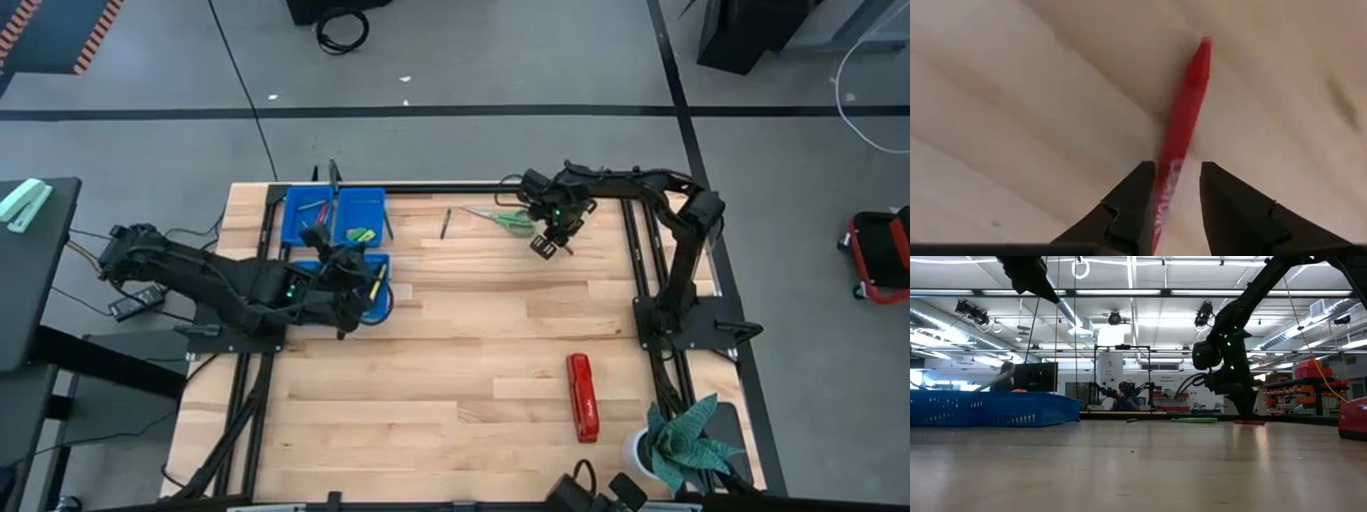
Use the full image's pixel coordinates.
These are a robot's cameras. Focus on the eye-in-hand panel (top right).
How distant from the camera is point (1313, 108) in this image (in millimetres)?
116

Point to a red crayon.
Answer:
[1182,116]

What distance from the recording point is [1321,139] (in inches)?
4.81

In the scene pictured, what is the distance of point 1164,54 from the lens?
3.92 inches

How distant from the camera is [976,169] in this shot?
0.108 metres

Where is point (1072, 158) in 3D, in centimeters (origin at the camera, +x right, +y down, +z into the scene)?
(-2.2, 1.0, 11.1)

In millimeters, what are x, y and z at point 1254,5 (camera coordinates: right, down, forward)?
(35, -37, 97)

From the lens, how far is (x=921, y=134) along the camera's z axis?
101mm

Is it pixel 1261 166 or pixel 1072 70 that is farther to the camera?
pixel 1261 166

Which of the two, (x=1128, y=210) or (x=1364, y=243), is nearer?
(x=1128, y=210)

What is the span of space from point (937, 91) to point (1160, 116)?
0.216 ft

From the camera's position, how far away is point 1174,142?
110 millimetres

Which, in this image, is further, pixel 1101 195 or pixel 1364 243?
pixel 1364 243

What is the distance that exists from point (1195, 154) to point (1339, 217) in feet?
0.254

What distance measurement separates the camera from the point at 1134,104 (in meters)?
0.105

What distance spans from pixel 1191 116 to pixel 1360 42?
62 millimetres

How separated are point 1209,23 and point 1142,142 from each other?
4.3 cm

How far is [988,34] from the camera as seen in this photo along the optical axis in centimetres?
9.1
